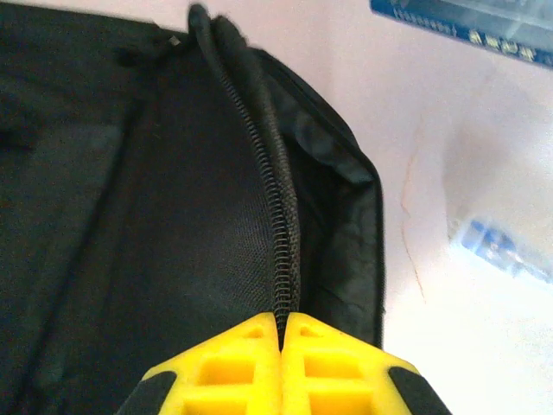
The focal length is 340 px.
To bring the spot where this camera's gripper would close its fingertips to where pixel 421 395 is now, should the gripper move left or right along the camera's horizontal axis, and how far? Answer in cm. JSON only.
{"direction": "right", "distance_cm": 2.3}

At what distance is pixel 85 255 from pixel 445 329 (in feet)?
0.964

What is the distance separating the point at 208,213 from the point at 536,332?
0.285 m

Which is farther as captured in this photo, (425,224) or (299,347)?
(425,224)

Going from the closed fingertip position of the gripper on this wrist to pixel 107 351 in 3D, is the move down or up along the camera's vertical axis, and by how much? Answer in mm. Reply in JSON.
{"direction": "down", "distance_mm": 70}

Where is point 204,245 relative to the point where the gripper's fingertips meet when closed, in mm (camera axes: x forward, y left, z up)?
(165, 57, 5)

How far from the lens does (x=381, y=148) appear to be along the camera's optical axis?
32.1 centimetres

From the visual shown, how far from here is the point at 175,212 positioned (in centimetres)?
27.3

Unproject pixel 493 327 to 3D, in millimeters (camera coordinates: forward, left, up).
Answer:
(276, -178, -99)

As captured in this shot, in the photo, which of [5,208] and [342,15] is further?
[342,15]

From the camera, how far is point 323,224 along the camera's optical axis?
254 millimetres

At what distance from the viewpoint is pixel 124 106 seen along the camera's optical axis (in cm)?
29.5

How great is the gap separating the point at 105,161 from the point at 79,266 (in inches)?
3.47

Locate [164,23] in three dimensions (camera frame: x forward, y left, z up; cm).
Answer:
(35.0, 11.7, 19.0)

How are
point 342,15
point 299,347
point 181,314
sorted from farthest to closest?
point 342,15
point 181,314
point 299,347

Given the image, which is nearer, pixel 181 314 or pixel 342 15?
pixel 181 314

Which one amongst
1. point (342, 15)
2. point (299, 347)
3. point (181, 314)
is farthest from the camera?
point (342, 15)

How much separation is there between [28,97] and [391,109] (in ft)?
1.071

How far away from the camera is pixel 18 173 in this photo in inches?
10.90

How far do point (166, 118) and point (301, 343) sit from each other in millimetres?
271

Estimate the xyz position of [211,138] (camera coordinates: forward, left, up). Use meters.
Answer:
(0.287, 0.056, 0.058)

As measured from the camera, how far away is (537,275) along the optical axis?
28.2 cm

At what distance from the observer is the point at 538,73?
368 mm

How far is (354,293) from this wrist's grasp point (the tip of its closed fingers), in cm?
13.4

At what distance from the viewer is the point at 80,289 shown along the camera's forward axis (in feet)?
0.845

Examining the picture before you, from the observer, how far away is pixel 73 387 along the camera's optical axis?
9.27 inches

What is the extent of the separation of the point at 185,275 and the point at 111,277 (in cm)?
6.0
